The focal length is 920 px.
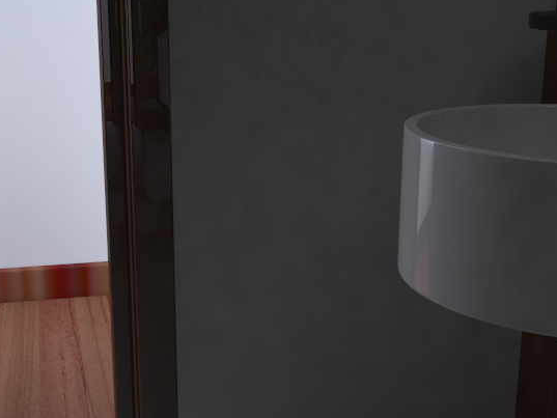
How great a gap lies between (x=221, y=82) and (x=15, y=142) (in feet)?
5.44

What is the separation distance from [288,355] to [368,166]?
33cm

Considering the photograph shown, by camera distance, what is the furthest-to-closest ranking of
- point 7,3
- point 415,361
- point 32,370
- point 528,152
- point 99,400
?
point 7,3 > point 32,370 > point 99,400 > point 415,361 > point 528,152

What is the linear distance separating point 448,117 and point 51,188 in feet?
6.58

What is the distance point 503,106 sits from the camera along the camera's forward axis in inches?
46.4

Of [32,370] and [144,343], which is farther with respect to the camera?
[32,370]

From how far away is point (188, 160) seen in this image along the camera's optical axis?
138 cm

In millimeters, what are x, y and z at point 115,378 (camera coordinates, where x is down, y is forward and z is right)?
(278, 1511, -268)

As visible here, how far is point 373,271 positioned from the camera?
4.91ft

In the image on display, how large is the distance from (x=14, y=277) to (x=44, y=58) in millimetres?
695

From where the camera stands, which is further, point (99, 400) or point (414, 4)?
point (99, 400)

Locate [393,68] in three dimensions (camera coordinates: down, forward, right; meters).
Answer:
(-0.22, 1.42, 0.18)

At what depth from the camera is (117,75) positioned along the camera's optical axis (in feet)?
4.57

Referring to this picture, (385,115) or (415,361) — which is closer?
(385,115)

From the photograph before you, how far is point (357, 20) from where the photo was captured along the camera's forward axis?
1.39 metres

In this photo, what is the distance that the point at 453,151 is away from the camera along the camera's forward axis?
2.93ft

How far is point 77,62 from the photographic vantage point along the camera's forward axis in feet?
9.31

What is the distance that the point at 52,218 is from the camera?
293 cm

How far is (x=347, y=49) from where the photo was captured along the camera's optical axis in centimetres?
140

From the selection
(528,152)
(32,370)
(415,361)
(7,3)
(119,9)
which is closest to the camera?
(528,152)

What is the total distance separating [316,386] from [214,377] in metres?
0.18

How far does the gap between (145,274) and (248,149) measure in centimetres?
25

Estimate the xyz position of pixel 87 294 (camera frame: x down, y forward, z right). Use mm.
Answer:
(278, 3000, -622)
